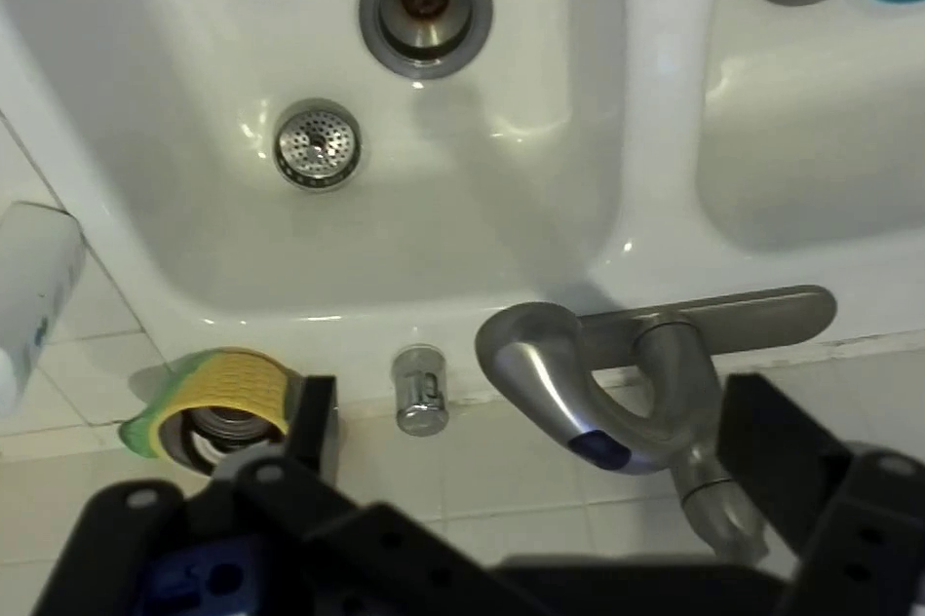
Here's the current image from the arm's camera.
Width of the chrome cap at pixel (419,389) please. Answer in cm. 4.1 cm
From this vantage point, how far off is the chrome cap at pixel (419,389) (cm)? 55.4 cm
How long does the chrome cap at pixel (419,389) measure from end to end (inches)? 3.0 in
